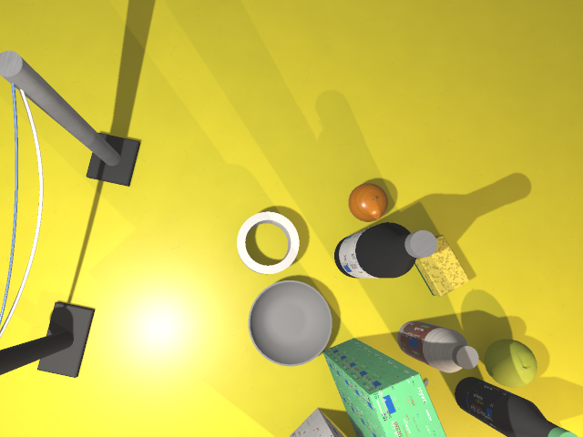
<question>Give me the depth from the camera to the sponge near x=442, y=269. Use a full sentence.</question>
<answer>Measured from the camera, the sponge near x=442, y=269 is 77.8 cm away.</answer>
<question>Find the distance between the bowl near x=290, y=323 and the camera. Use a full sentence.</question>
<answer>In this image, the depth of the bowl near x=290, y=323 is roughly 77.0 cm.</answer>
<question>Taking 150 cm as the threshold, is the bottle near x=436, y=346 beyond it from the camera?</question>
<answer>No.</answer>
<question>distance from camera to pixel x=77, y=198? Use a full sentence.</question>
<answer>Relative to the camera, pixel x=77, y=198 sits at a depth of 76.1 cm.</answer>
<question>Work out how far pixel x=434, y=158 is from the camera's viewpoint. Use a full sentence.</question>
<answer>The estimated depth of pixel x=434, y=158 from the camera is 84.1 cm.</answer>
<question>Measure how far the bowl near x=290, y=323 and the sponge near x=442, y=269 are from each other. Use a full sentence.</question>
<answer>As the crow flies, the bowl near x=290, y=323 to the sponge near x=442, y=269 is 27.4 cm.</answer>
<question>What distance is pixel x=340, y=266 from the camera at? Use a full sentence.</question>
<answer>Pixel x=340, y=266 is at a depth of 77.0 cm.</answer>
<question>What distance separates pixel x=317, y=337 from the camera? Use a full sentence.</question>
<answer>Pixel x=317, y=337 is at a depth of 75.6 cm.</answer>
